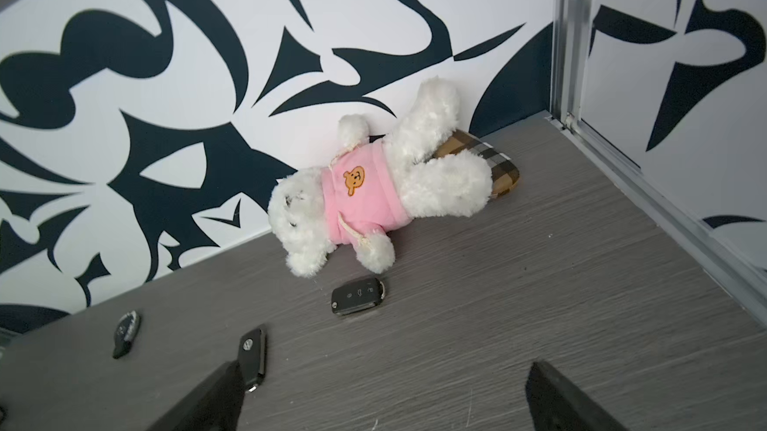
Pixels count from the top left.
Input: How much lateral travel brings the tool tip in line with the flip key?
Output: 4.6 cm to the left.
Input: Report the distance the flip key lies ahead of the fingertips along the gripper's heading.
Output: ~22.2 cm.
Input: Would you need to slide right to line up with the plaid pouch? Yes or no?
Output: Yes.
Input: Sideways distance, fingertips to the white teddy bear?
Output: 3.0 cm to the left.
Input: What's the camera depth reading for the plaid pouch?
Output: ~38.8 cm.
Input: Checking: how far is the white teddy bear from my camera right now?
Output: ~38.1 cm.
